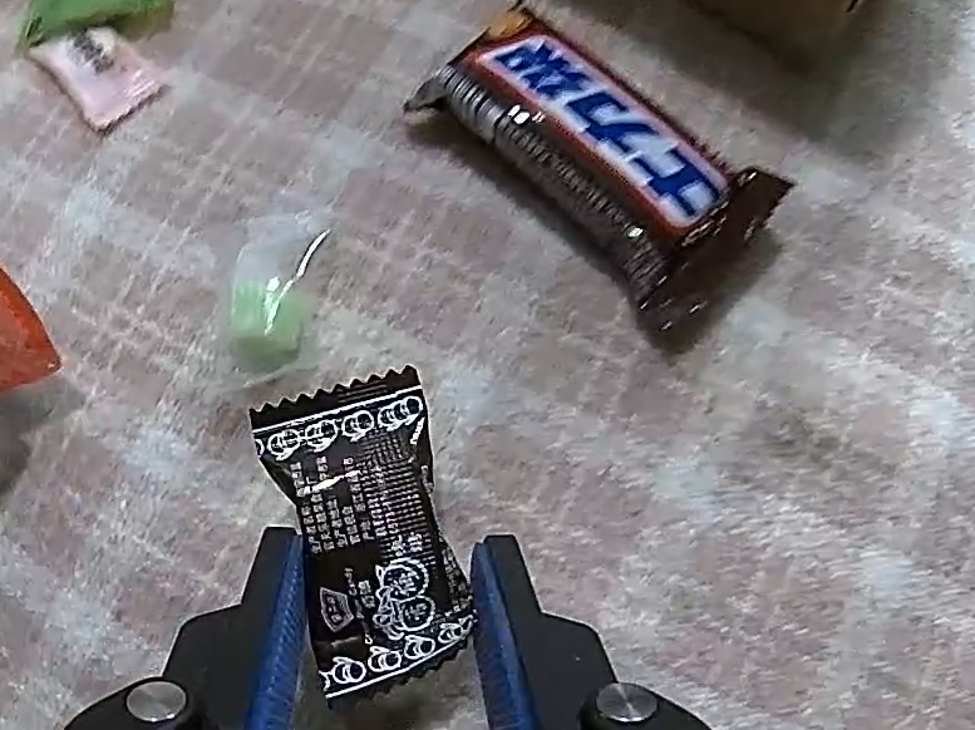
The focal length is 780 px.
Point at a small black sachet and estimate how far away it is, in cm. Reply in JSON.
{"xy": [377, 552], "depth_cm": 11.6}
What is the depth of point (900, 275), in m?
0.143
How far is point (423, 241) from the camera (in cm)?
15.7
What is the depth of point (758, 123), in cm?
15.6
